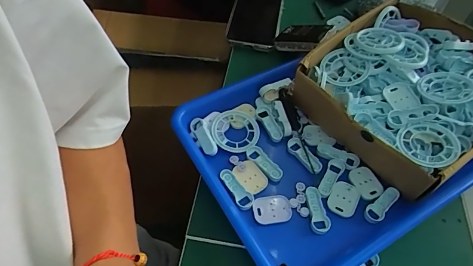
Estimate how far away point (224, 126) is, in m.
0.421
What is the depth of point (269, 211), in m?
0.371
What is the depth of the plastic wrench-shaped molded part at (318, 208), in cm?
36.9
